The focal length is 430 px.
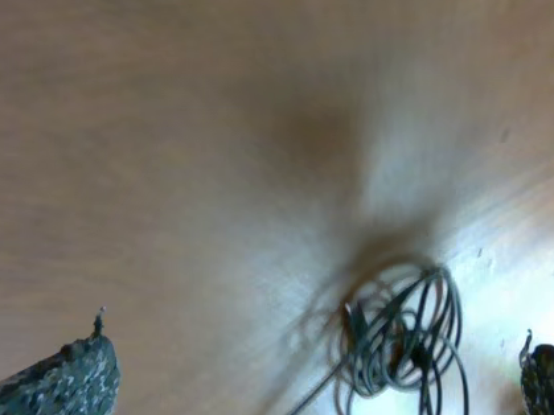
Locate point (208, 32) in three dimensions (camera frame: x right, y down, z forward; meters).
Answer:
(-0.028, -0.073, 0.184)

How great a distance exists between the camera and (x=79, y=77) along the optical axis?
16.6 cm

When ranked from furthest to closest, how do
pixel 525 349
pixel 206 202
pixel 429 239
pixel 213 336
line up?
1. pixel 525 349
2. pixel 429 239
3. pixel 213 336
4. pixel 206 202

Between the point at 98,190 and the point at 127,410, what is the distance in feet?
0.347

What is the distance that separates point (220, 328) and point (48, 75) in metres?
0.135

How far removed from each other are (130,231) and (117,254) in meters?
0.011

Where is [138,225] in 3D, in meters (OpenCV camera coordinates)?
(-0.058, 0.008, 0.190)

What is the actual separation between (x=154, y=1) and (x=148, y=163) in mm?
62

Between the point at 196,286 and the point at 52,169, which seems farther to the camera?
the point at 196,286

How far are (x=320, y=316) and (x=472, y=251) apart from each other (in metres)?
0.153

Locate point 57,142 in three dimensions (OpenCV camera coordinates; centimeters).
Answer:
(-7.9, -2.4, 16.7)

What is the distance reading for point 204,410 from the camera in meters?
0.232

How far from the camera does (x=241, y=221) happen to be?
21.4 cm

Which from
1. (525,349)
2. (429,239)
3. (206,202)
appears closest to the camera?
(206,202)

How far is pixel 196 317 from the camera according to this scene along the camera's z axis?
8.48 inches

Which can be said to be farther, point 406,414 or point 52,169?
point 406,414

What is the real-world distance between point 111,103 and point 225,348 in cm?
13.1

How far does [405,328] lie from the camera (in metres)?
0.301

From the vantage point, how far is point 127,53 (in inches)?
6.74

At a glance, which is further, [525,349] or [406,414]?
[525,349]

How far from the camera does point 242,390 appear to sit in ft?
0.793

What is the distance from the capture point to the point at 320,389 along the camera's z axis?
276 millimetres

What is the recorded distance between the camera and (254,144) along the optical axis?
0.683ft
